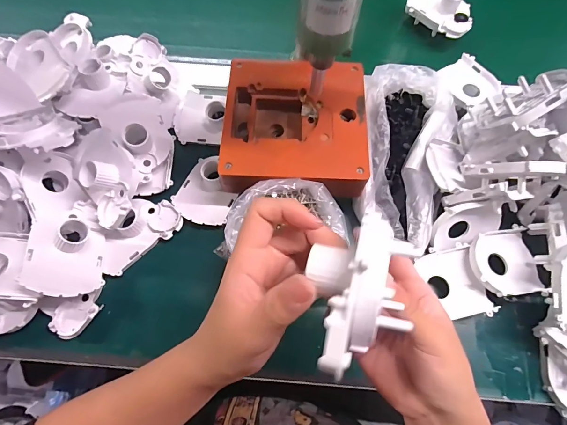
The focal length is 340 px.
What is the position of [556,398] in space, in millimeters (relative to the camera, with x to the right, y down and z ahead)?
(256, 174, 316)

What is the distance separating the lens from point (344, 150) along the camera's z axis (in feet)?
1.125

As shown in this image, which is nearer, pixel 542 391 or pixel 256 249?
pixel 256 249

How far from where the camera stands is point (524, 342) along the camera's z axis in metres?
0.344

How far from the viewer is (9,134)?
312 mm

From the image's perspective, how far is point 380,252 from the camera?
161 mm

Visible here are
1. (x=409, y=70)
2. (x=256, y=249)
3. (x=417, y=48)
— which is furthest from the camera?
(x=417, y=48)

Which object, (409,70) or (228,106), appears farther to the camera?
(409,70)

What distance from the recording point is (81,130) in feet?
1.263

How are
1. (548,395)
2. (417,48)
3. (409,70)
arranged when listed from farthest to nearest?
(417,48) → (409,70) → (548,395)

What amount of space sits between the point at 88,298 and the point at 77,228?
74mm

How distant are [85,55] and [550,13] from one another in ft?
3.390

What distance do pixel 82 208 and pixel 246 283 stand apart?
256 mm

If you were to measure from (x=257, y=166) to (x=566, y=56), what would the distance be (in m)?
1.003

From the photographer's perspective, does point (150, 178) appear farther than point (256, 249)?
Yes

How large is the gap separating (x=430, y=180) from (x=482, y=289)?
0.123m

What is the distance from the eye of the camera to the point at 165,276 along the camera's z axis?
1.196 ft

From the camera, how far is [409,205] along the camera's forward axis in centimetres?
35.1

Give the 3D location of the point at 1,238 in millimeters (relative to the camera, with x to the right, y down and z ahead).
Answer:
(-278, 25, 333)

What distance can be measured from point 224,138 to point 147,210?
0.406ft

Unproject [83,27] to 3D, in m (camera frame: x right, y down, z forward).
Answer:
(-0.234, -0.216, 0.396)

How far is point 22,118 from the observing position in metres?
0.326

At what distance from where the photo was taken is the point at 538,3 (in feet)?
2.643
